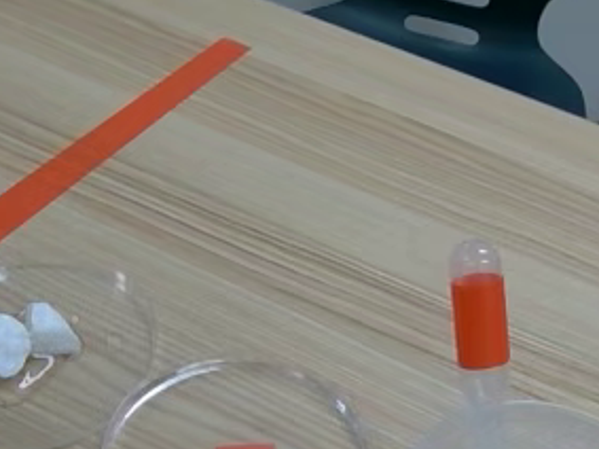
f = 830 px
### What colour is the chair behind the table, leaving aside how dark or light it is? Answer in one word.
Blue

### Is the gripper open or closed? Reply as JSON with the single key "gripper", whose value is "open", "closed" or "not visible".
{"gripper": "not visible"}

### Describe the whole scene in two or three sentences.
A table with a light wood-grain surface holds some clear round dishes, one with small whitish objects in it, and a clear rounded-top item with a coloured band around it. A strip of tape runs diagonally across the table on the left. Part of a dark chair is visible beyond the table's far edge.

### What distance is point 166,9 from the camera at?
52.9 centimetres

